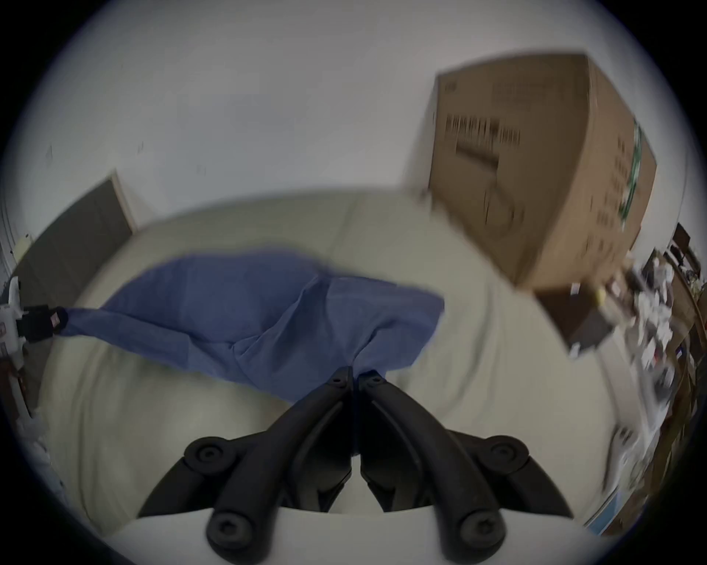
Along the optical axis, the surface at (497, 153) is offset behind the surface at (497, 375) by 12.4 centimetres.
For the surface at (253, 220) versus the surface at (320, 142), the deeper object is the surface at (320, 142).
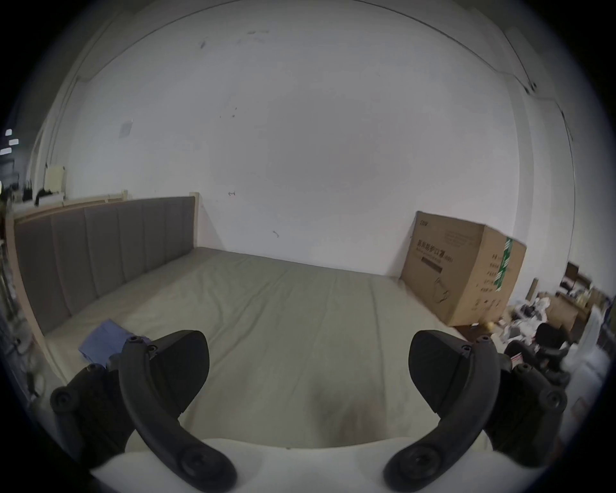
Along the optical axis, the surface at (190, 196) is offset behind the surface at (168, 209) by 21.6 centimetres.
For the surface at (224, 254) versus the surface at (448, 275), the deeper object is the surface at (224, 254).
